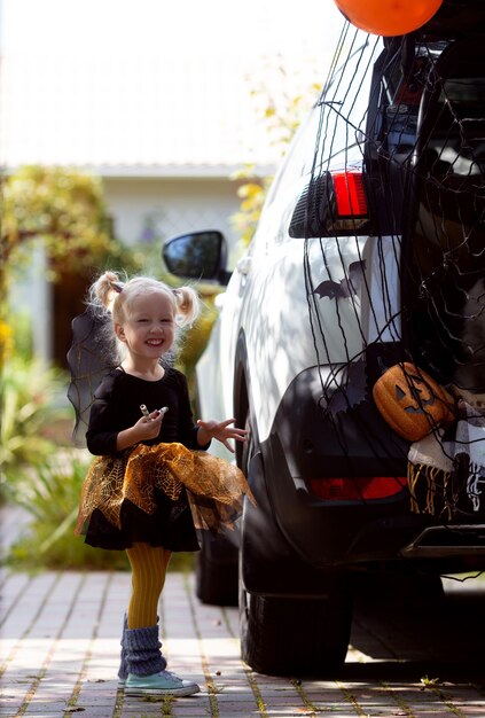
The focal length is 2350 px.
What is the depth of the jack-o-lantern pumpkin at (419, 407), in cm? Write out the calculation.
Endpoints: (388, 368), (445, 425)
Physical size ≈ 23.0 cm
Size in pixels = √((445 − 388)² + (425 − 368)²) = 81 px
Distance from the camera = focal length × physical size / size in pixels = 2350 × 23.0 / 81 = 667.3 cm
